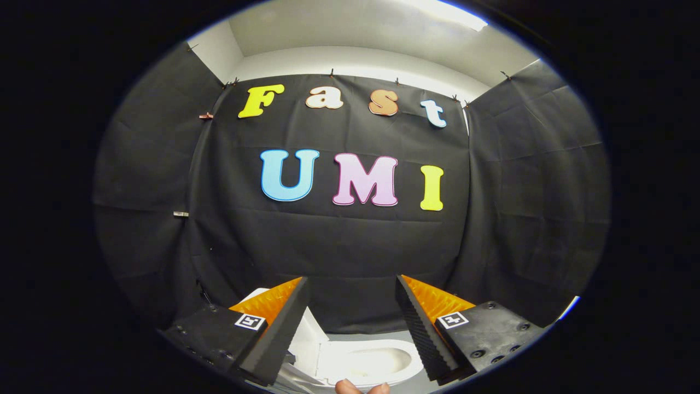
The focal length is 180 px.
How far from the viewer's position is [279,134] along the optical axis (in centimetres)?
88.3

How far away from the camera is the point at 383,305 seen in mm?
922

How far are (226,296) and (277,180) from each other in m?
0.96

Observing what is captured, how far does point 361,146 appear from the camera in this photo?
950 mm

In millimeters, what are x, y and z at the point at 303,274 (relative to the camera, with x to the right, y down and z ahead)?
(-272, 425, 855)

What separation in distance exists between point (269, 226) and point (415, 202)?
80.2 cm

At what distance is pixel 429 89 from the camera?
111.0 cm

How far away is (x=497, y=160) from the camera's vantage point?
83.9cm

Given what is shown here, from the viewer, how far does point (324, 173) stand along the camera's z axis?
90.3 cm

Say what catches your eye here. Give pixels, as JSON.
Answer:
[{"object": "white upright panel", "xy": [305, 336]}, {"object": "small square marker", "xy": [250, 321]}, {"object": "toilet", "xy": [360, 361]}]

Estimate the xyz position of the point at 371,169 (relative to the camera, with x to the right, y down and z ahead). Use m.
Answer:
(0.089, -0.216, 0.946)

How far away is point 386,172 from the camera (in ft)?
3.14

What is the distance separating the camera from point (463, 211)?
1.03 meters

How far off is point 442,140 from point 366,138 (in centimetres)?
54.5

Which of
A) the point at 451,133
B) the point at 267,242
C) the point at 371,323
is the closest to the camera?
the point at 267,242

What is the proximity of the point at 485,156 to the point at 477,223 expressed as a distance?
1.719 ft

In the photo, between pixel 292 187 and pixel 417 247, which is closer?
pixel 292 187

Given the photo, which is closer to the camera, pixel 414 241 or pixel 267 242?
pixel 267 242
